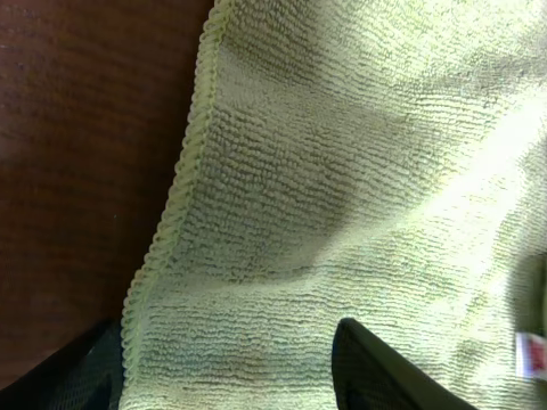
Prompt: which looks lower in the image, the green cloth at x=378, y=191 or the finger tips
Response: the finger tips

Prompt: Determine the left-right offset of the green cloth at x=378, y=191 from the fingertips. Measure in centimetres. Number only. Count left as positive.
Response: -5.4

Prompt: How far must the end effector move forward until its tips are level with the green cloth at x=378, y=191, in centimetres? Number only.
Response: 4.8

